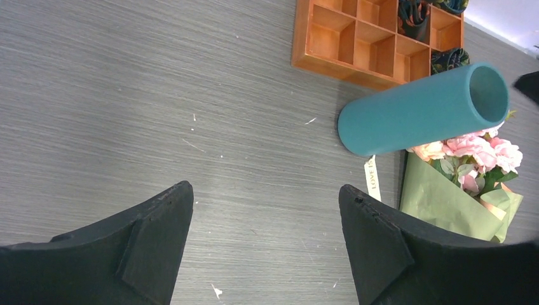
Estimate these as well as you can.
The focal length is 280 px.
Would a 0.2 m advance of the TCP along its approach vector fall short of the orange wooden compartment tray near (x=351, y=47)? Return a boolean.
true
How far left or right should I steer the arm to line up with the green paper near (x=435, y=200), in meters?
From here, 0.280 m right.
what depth is the teal vase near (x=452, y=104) at
Give it in meters.
It's roughly 0.290 m from the lens.
The orange wooden compartment tray, relative to the gripper: left side or right side?
The orange wooden compartment tray? right.
tcp to the green paper near (x=435, y=200) along the approach axis, how far
Give it in meters.
0.152 m or so.
How far do I shift left or right to line up with the teal vase, in meters?
Probably 0.198 m right.
